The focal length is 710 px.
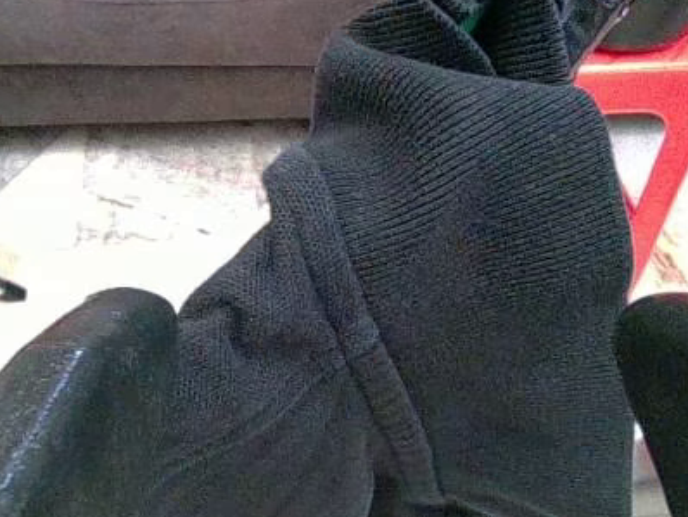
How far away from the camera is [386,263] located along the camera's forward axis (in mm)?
126

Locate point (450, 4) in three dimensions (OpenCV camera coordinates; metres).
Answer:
(0.021, -0.049, 0.136)

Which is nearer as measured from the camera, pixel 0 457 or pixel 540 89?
pixel 0 457

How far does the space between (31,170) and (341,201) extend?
3.581 ft

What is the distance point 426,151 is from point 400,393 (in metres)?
0.05

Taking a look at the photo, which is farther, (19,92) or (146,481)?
(19,92)

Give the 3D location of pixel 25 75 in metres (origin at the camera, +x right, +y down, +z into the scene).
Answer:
(-0.438, -0.252, 0.969)

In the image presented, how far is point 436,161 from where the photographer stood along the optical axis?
121mm

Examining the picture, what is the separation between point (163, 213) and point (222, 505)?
971 millimetres

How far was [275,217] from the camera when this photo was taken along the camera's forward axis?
140 mm

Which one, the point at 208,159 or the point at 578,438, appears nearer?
the point at 578,438

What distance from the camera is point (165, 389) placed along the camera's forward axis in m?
0.09

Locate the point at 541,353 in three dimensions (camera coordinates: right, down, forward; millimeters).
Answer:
(38, 18, 134)

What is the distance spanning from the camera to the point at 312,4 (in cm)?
93.4

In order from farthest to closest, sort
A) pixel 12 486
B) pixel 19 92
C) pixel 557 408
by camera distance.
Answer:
1. pixel 19 92
2. pixel 557 408
3. pixel 12 486

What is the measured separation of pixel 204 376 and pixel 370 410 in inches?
1.49

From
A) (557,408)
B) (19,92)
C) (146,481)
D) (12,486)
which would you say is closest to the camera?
(12,486)

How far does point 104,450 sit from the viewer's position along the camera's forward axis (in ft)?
0.24

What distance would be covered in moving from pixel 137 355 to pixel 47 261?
39.24 inches

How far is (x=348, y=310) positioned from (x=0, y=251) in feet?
3.29

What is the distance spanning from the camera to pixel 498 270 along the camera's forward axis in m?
0.13

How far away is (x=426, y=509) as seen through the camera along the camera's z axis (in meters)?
0.17

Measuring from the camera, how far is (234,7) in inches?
36.17
